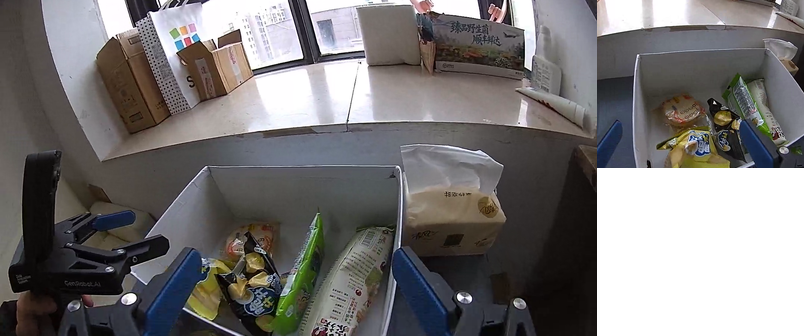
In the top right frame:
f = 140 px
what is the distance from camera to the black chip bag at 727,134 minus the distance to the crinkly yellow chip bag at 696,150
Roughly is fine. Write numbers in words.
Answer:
five centimetres
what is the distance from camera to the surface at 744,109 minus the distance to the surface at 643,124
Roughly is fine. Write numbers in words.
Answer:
six centimetres
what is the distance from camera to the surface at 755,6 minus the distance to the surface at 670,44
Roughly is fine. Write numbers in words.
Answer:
twenty-six centimetres
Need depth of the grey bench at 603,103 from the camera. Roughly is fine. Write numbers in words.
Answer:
twenty-eight centimetres
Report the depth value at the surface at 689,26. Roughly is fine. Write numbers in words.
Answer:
thirty-one centimetres
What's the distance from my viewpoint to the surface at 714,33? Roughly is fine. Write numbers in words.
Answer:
thirty-four centimetres
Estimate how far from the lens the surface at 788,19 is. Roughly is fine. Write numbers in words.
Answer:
fifty-five centimetres
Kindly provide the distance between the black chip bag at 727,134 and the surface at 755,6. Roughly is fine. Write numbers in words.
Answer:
sixty-two centimetres
